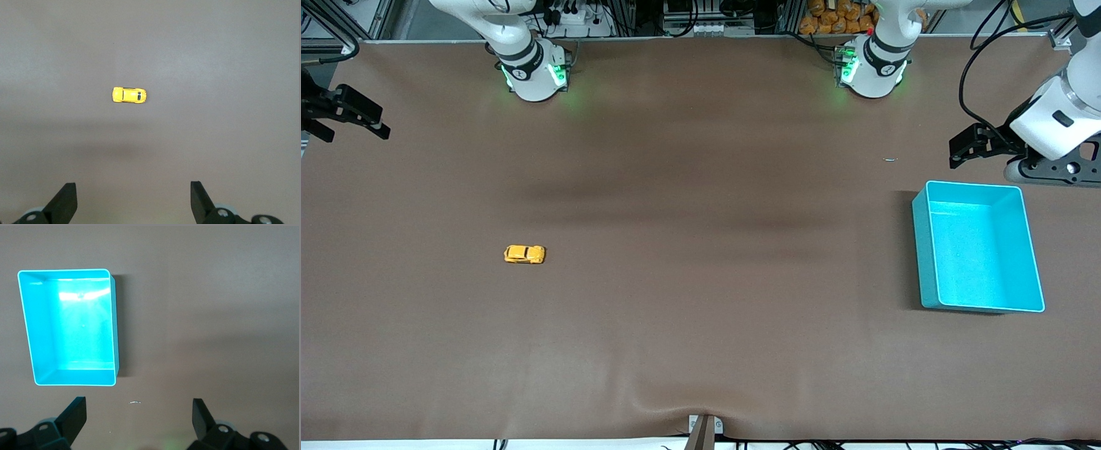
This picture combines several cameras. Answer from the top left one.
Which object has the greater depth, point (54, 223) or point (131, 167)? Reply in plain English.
Between point (54, 223) and point (131, 167), the object deeper in the scene is point (131, 167).
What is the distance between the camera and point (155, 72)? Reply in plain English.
The depth of point (155, 72) is 61.5 centimetres.
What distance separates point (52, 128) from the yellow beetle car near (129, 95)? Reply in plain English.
The distance from point (52, 128) to the yellow beetle car near (129, 95) is 29.3 centimetres.
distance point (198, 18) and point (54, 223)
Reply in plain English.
The distance from point (198, 18) to point (54, 223) is 62.7 centimetres.
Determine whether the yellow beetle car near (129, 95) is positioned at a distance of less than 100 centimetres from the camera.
yes
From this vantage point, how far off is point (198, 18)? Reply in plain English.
The depth of point (198, 18) is 59.0 centimetres.
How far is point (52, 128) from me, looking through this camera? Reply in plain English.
Along the camera's viewing axis, point (52, 128) is 64.9 centimetres out.
